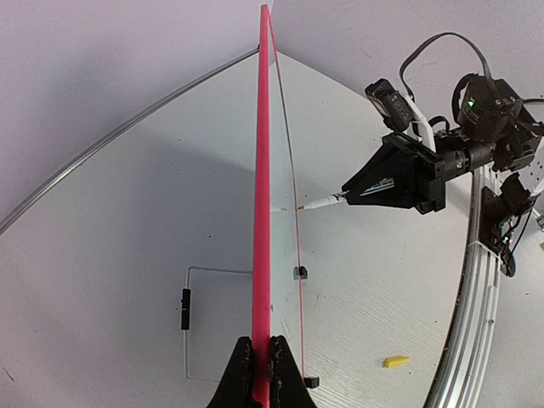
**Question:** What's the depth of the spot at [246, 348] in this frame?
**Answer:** From the lens, the spot at [246, 348] is about 3.2 inches away.

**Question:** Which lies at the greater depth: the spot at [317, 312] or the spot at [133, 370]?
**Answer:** Measured from the camera, the farther of the spot at [317, 312] and the spot at [133, 370] is the spot at [317, 312].

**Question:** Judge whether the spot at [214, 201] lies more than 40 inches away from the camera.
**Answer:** no

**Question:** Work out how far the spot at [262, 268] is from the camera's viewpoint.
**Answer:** The spot at [262, 268] is at a depth of 3.7 inches.

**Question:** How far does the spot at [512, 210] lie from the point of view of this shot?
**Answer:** The spot at [512, 210] has a depth from the camera of 19.4 inches.

